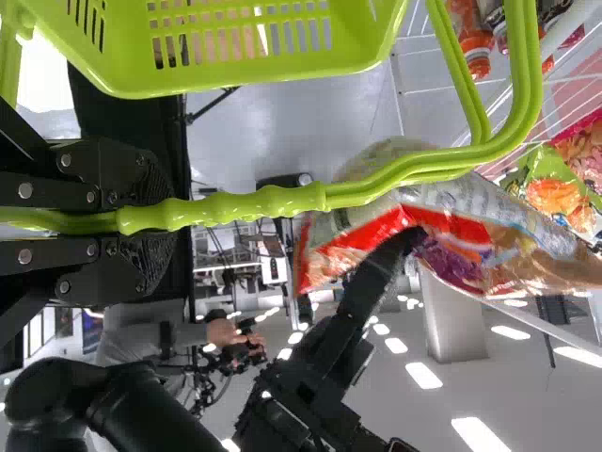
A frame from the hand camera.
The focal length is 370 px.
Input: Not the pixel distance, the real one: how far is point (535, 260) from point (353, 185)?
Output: 0.121 m
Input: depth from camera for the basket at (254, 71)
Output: 0.304 m
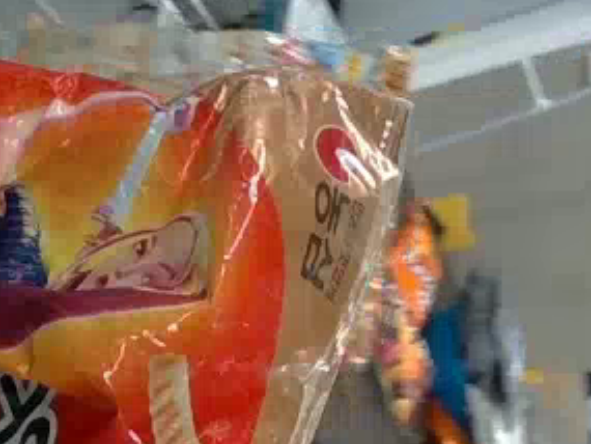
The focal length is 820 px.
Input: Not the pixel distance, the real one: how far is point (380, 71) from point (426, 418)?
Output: 1.101 m
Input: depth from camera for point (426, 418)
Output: 1.419 m
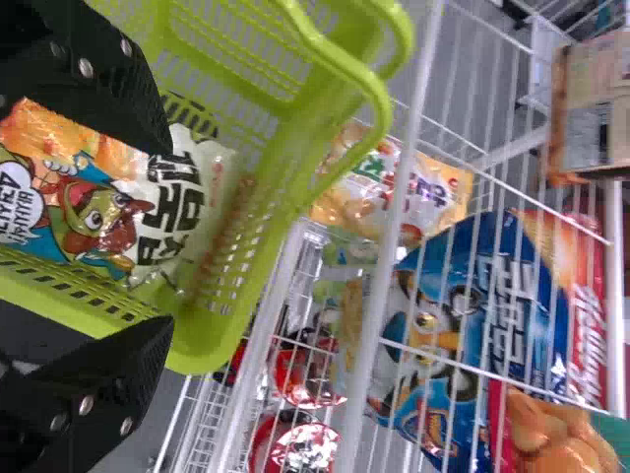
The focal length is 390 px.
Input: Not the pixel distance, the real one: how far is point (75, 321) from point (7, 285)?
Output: 0.046 m
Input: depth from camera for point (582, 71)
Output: 0.370 m
